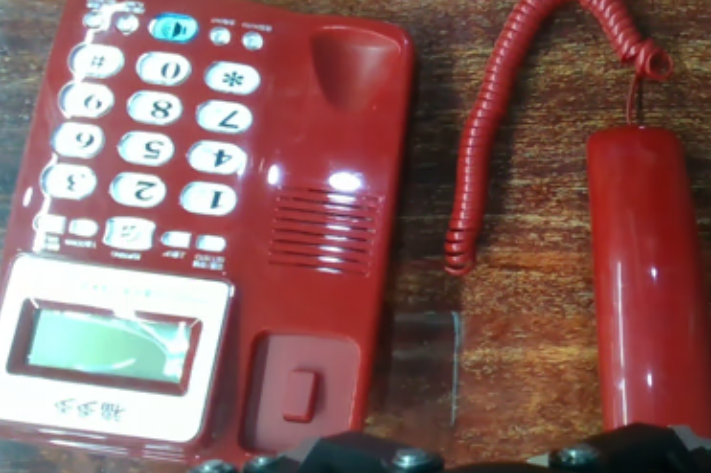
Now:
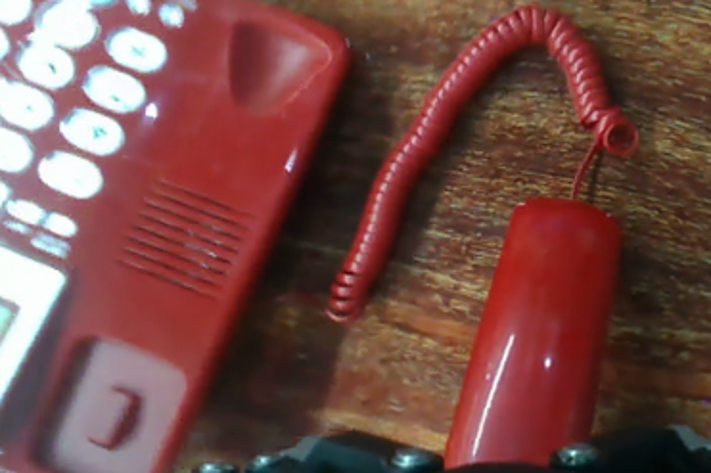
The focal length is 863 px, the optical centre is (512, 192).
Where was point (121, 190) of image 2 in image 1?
[255, 201]
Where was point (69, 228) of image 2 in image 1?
[220, 244]
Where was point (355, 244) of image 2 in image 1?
[456, 204]
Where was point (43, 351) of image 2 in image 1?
[227, 353]
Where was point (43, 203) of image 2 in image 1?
[190, 228]
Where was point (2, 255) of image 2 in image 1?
[168, 281]
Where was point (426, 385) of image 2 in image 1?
[541, 310]
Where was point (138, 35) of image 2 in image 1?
[230, 65]
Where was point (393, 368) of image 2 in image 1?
[511, 303]
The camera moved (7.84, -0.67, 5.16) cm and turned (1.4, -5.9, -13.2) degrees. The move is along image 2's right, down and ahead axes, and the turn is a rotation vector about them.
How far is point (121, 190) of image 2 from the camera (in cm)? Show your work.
Same point in image 1: (255, 201)
Lens distortion: small
Without the rotation = (255, 201) rotated by (-1.4, 5.9, 13.2) degrees = (351, 174)
Parallax in x = 351 − 121 = 230 px
Pixels from centre = 351 − 512 = -161 px
Depth = (focal length × move right − pixels from centre × move ahead) ÷ parallax = (863 × 7.84 − (-161) × 5.16) ÷ 230 = (6765.92 − (-830.76)) ÷ 230 = 7596.68 ÷ 230 = 33.0 cm
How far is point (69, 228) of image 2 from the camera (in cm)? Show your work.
Same point in image 1: (220, 244)
Lens distortion: small
Without the rotation = (220, 244) rotated by (-1.4, 5.9, 13.2) degrees = (309, 207)
Parallax in x = 309 − 69 = 240 px
Pixels from centre = 309 − 512 = -203 px
Depth = (focal length × move right − pixels from centre × move ahead) ÷ parallax = (863 × 7.84 − (-203) × 5.16) ÷ 240 = (6765.92 − (-1047.48)) ÷ 240 = 7813.4 ÷ 240 = 32.6 cm
